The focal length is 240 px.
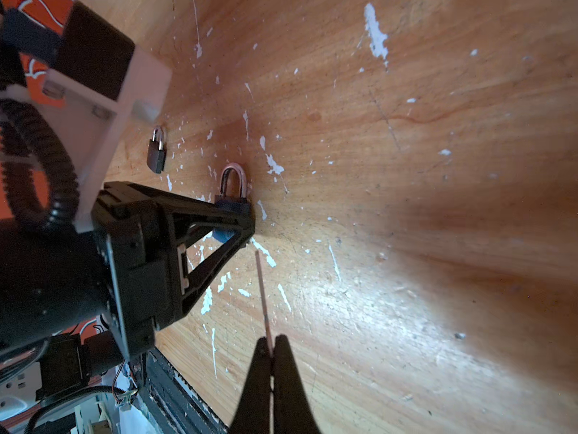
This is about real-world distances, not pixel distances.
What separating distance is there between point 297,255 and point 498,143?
0.114 meters

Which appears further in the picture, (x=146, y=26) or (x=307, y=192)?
(x=146, y=26)

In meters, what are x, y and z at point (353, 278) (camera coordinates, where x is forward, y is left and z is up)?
(0.142, -0.036, -0.032)

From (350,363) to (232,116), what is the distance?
187 millimetres

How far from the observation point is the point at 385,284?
13.1 centimetres

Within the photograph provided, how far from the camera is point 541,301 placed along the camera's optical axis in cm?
9.6

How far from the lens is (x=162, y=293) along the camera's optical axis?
12.2 cm

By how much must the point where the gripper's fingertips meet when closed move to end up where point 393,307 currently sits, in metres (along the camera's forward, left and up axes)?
(0.034, -0.061, 0.005)

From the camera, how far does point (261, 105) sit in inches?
6.96

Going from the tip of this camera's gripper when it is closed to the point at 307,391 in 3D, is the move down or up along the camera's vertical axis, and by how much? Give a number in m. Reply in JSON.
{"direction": "down", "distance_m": 0.064}

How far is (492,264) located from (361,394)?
97 mm

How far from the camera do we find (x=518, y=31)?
3.62 inches

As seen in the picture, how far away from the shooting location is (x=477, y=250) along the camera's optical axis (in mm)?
106

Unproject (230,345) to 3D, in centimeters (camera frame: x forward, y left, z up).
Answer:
(23.0, 5.7, -11.3)

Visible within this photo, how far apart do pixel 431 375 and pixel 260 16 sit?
0.227m

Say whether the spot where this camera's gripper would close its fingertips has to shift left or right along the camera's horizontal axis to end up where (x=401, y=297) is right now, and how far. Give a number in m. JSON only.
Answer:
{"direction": "right", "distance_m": 0.063}

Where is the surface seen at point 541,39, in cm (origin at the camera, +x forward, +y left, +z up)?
(8.9, -8.7, 5.7)

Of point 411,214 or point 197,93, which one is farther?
point 197,93

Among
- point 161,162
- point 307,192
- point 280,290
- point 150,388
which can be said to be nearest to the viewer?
point 307,192

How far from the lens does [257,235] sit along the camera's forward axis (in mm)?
191

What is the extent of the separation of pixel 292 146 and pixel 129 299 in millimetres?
122

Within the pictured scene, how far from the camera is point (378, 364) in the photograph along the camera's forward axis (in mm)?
138

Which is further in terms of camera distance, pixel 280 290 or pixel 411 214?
pixel 280 290

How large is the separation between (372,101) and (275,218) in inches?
3.66

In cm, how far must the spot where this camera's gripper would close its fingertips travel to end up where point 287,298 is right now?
8.2

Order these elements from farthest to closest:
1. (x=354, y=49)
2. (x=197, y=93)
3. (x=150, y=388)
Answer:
(x=150, y=388) > (x=197, y=93) > (x=354, y=49)

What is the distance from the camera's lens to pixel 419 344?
0.123 meters
